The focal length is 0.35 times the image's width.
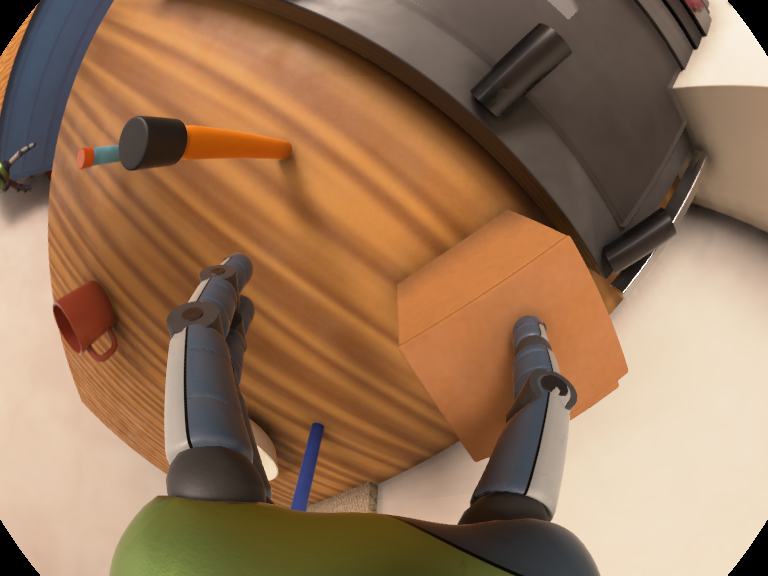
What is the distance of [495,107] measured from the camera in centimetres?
12.3

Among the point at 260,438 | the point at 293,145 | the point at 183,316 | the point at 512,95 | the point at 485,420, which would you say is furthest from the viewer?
the point at 260,438

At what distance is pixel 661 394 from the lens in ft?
0.467

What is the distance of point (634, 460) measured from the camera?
0.130 metres

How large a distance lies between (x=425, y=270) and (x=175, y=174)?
26.2cm

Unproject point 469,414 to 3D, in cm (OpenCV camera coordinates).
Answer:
(5.2, 7.7, 14.7)

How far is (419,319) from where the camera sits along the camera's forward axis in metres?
0.167

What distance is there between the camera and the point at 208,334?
0.060 meters

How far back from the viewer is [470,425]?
5.79 inches

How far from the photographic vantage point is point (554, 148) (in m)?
0.144

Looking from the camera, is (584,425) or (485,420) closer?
(485,420)

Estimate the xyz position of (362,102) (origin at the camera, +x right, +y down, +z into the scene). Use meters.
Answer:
(-0.017, -0.144, 0.176)

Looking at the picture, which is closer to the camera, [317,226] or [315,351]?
[317,226]

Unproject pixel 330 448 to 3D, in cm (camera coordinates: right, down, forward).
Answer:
(-8.2, 24.5, 35.8)

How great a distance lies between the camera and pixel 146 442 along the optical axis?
465mm

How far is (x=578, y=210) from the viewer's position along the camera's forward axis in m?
0.161

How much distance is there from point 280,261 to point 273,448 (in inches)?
10.87

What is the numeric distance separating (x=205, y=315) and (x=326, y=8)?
0.199 metres

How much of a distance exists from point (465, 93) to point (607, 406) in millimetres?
308

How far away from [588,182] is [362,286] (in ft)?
0.689

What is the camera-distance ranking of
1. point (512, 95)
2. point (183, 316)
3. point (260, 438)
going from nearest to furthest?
point (183, 316), point (512, 95), point (260, 438)

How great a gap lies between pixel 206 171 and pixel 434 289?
0.228m

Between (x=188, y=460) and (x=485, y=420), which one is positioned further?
(x=485, y=420)
